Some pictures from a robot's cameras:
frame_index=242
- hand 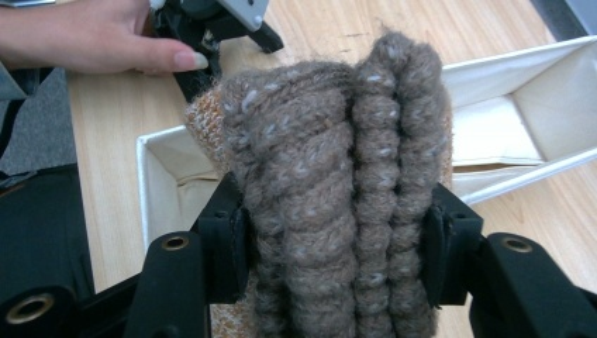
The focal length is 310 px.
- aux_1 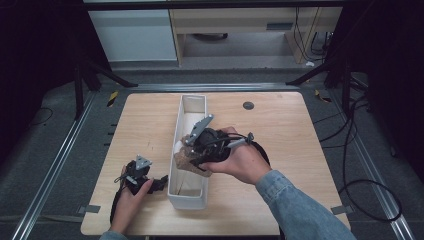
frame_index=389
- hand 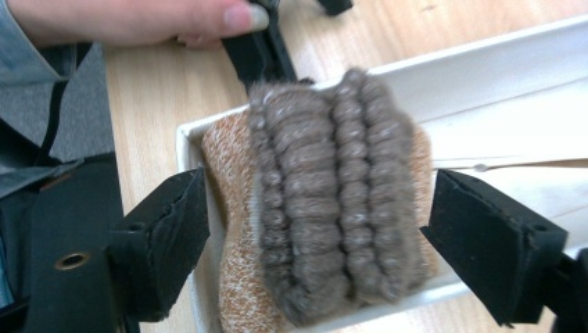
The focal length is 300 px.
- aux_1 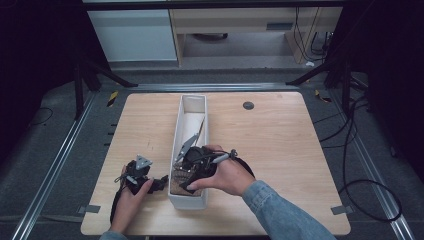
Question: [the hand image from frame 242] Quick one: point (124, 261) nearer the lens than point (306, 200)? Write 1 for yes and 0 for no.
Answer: 0

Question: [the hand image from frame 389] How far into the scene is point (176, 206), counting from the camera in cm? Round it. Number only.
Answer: 8

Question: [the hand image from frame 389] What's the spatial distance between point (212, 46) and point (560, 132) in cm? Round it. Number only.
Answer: 29

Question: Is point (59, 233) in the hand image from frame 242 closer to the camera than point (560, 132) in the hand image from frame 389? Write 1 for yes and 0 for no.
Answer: 0

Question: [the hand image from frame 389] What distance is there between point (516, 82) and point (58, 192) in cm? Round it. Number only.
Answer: 44

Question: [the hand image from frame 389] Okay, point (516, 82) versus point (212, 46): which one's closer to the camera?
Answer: point (516, 82)

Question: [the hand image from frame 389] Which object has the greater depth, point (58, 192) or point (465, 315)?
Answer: point (58, 192)

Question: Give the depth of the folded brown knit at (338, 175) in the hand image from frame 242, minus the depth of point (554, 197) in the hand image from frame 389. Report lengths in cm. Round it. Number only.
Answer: -14

